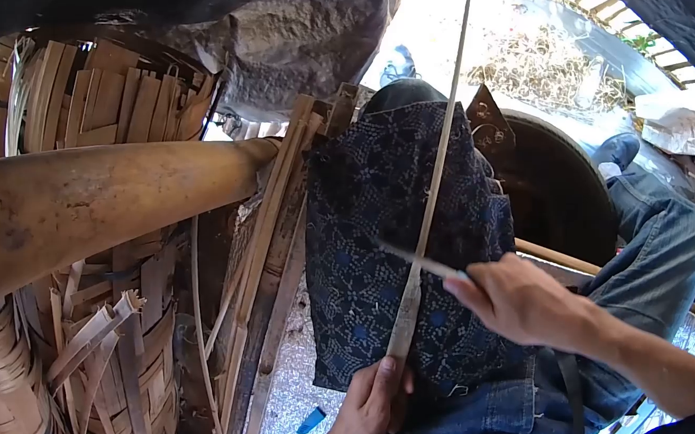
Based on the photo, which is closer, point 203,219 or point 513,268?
point 513,268

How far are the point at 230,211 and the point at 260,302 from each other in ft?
0.524

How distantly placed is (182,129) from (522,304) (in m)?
0.410

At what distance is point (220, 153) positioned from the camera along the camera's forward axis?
327 mm

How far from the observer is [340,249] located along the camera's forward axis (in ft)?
1.117

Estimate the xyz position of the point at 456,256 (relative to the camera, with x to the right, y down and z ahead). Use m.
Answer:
(0.111, 0.042, 0.320)

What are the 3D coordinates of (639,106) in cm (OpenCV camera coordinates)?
(92.6, -34.2, 67.5)

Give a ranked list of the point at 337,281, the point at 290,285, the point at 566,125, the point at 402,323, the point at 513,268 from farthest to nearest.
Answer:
1. the point at 566,125
2. the point at 290,285
3. the point at 337,281
4. the point at 402,323
5. the point at 513,268

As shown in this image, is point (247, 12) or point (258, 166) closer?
point (258, 166)

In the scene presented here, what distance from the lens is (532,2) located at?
2.409 feet

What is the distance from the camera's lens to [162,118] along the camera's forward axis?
0.994ft

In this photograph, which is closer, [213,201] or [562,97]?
[213,201]

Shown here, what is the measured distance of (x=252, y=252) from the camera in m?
0.475

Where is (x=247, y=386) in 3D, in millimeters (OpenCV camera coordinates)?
(-202, 328, 550)

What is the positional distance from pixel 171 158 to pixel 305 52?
401 millimetres

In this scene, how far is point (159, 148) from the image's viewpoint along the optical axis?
0.260m

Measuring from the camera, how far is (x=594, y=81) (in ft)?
2.481

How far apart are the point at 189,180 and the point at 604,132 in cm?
111.6

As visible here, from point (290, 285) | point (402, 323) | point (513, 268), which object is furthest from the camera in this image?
point (290, 285)

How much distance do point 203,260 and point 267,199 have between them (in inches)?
8.36

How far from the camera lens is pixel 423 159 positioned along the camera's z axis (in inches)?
13.01

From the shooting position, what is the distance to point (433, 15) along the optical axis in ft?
2.877

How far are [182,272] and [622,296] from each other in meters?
0.729
